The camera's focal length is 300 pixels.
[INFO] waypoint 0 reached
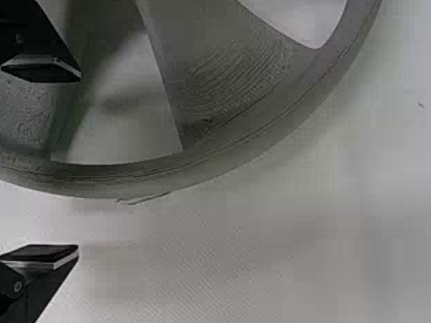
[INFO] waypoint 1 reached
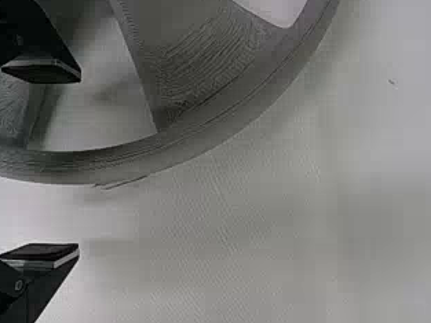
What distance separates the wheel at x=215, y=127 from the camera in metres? 0.140
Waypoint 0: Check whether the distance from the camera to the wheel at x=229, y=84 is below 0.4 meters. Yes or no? yes
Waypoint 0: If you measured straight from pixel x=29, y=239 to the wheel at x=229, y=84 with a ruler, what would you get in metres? 0.145
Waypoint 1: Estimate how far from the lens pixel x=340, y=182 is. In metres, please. 0.177
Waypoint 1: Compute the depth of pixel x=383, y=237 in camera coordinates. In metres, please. 0.174
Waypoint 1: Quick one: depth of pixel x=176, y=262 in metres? 0.171
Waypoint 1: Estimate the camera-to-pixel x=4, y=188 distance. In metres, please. 0.175
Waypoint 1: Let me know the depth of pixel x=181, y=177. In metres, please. 0.176
